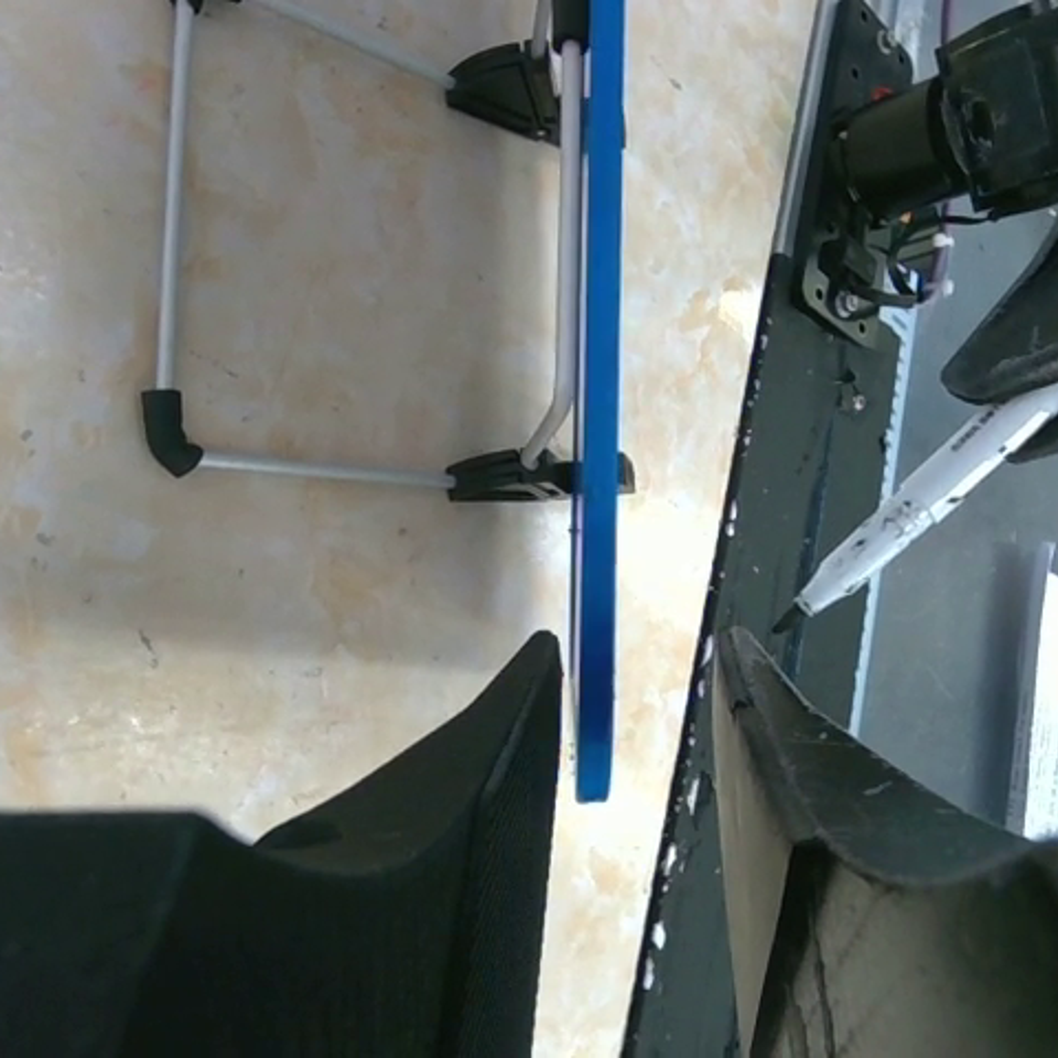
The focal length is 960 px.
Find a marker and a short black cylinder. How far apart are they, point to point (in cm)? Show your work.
Marker: pixel (1003, 428), depth ≈ 17.2 cm
Short black cylinder: pixel (907, 175), depth ≈ 49.1 cm
Gap across the image ≈ 18.0 cm
Depth gap = 49.1 - 17.2 = 31.9 cm
Total distance = √(gap across the image² + depth gap²) = √(18.0² + 31.9²) = 36.6 cm
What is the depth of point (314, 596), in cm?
31.0
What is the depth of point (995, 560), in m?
0.64
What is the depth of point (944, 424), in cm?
60.1
